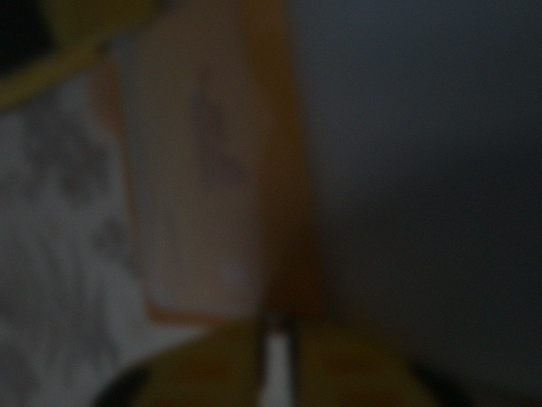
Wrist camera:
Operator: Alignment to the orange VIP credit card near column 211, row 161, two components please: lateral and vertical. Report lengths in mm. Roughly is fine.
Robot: Left 19 mm, then up 41 mm.
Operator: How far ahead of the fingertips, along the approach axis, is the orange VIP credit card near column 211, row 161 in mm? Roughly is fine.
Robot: 26 mm.
